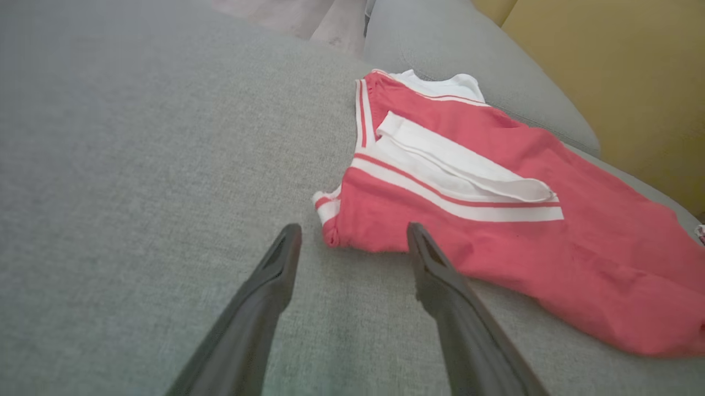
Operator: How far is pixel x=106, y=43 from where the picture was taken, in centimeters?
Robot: 20.0 cm
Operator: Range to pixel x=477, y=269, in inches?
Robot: 6.3 in
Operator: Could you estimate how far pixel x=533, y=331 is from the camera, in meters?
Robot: 0.157 m
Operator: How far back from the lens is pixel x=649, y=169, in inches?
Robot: 22.7 in
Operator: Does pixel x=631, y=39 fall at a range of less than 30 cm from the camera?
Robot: no
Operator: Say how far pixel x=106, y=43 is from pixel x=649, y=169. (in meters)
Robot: 0.946 m
